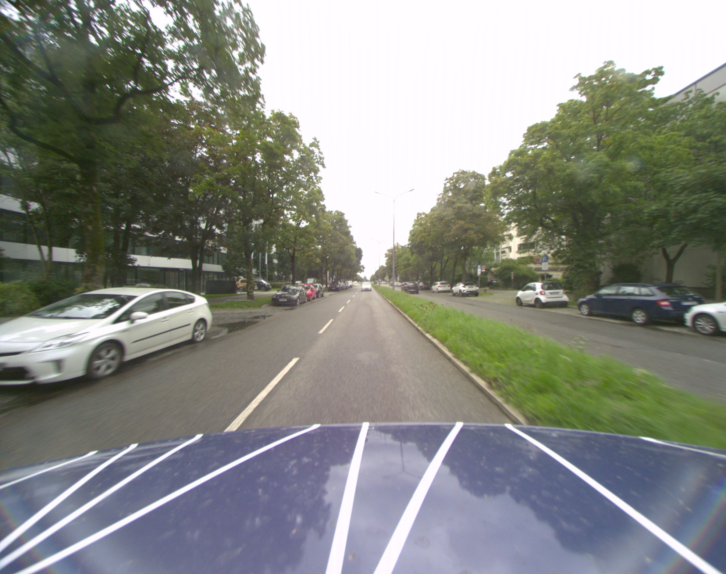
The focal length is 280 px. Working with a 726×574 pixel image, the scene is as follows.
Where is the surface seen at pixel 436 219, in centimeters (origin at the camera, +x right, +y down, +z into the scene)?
(936, -868, 3516)

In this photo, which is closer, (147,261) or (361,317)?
(361,317)

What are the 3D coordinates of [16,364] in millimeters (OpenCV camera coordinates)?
(-4949, 1097, 4042)

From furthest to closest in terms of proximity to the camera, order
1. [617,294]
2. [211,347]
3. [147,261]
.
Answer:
1. [147,261]
2. [617,294]
3. [211,347]

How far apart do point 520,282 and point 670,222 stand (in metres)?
29.1

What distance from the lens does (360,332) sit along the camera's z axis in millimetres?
8962

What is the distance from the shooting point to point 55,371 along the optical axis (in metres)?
4.20

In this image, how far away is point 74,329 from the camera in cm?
483

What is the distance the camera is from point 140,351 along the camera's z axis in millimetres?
5616

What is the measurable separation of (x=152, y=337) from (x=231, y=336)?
352 cm

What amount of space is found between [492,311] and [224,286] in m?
27.9

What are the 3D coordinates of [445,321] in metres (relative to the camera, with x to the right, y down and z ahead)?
(2.50, 1.05, 8.39)

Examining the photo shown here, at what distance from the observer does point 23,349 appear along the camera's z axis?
4229mm

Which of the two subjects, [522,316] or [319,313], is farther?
[319,313]

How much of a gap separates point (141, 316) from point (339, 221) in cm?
4096

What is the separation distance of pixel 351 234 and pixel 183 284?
25633 millimetres

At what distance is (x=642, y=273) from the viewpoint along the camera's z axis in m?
24.5

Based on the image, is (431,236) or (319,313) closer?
(319,313)

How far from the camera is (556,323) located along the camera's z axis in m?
10.9

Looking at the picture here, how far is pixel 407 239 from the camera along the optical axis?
51.6 meters

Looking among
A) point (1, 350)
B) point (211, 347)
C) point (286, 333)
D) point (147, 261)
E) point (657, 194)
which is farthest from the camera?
point (147, 261)

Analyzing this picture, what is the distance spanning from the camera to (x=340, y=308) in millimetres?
17554

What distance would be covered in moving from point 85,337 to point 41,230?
16.3 m
